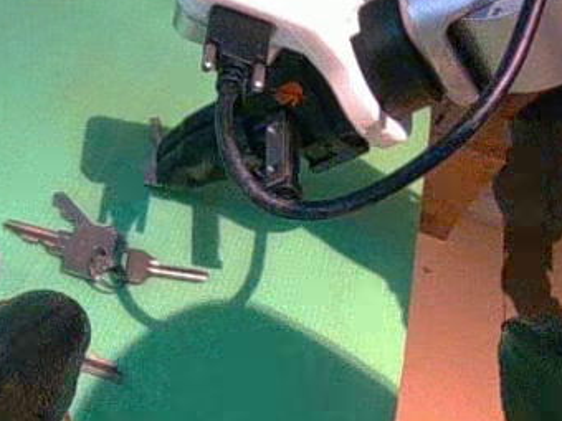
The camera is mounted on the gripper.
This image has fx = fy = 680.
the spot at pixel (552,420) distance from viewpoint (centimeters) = 9
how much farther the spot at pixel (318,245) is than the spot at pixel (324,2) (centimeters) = 10
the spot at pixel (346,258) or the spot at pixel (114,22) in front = spot at pixel (346,258)
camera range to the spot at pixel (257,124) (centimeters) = 27
